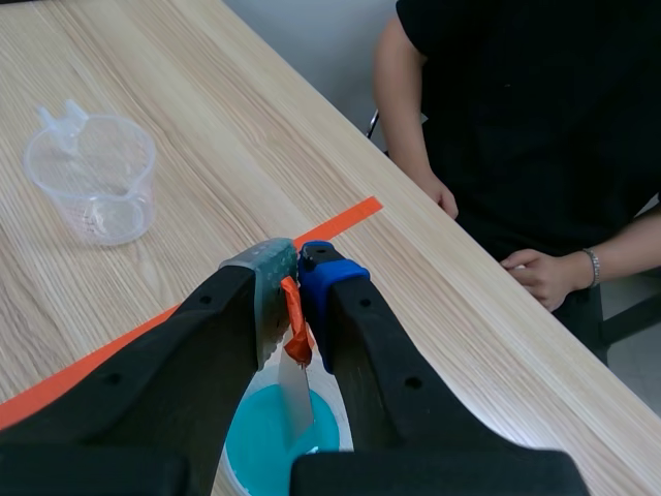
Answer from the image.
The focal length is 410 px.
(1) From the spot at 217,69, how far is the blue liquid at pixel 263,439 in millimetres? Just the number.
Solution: 463
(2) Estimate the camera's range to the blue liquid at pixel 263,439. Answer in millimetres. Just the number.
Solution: 299
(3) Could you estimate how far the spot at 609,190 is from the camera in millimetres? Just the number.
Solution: 565
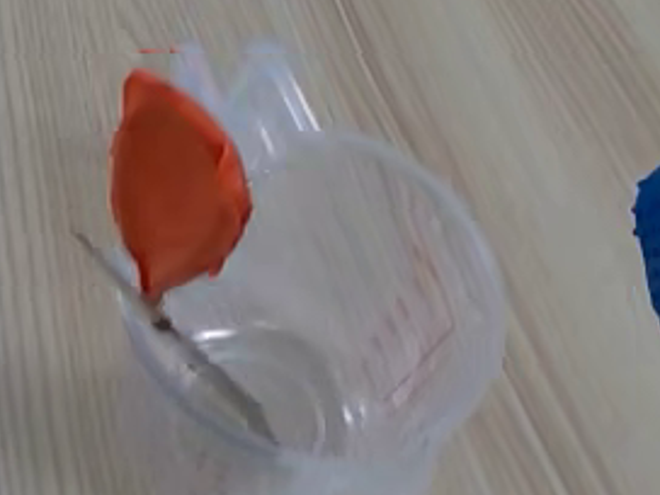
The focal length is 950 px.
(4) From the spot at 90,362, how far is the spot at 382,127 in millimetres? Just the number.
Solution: 149
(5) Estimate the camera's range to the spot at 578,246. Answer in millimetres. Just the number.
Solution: 366
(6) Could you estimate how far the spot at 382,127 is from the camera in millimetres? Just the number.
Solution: 372
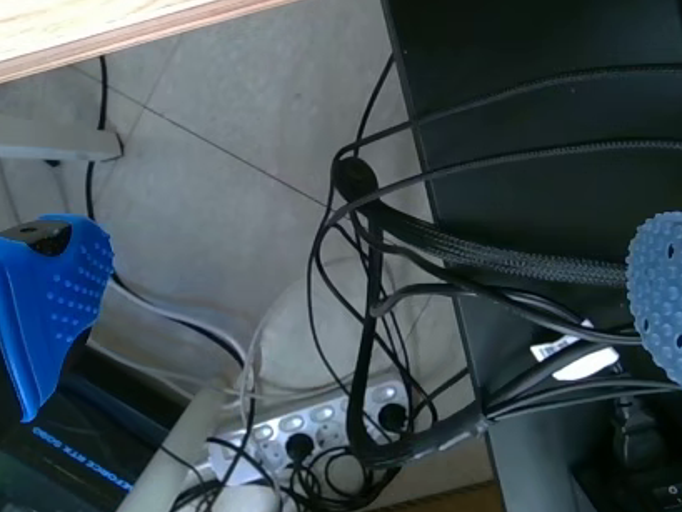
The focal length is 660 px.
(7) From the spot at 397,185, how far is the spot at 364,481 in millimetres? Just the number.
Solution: 662
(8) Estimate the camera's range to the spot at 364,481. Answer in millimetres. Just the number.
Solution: 929
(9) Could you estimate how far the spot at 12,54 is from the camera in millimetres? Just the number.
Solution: 132
